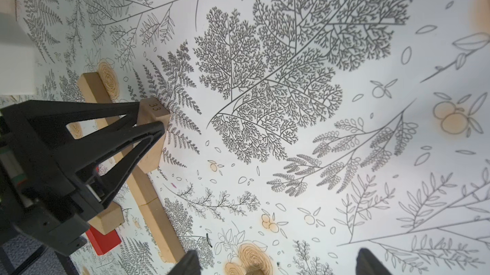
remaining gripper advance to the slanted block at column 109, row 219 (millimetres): 178
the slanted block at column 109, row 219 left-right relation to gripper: left
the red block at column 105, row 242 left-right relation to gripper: left
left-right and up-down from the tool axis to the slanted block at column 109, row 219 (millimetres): left: 242, down: 167
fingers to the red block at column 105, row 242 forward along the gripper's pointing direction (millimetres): 189
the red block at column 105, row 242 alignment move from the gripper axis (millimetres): left: 276, down: 226
